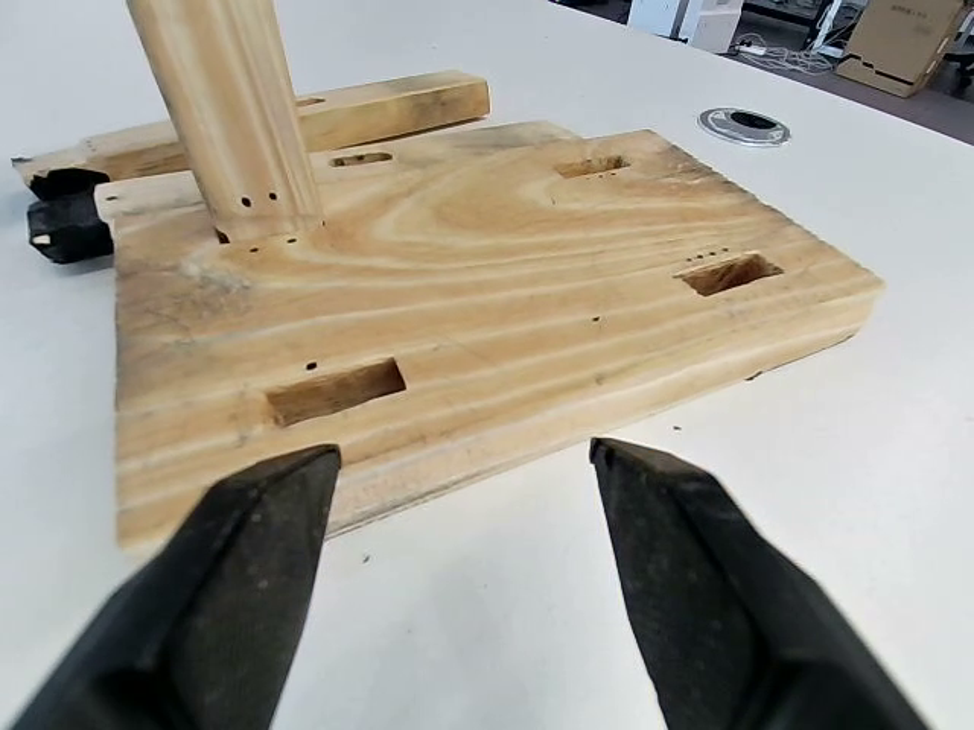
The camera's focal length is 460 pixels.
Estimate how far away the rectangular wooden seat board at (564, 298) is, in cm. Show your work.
Real size ≈ 26.6 cm
Opposite edges: (118, 398), (820, 241)
Apparent size = sqrt((820 - 118)^2 + (398 - 241)^2) = 719 px
Distance = focal length * real size / apparent size = 460 * 26.6 / 719 = 17.0 cm
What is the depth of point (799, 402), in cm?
17.9
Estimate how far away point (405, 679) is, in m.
0.114
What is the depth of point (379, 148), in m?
0.233
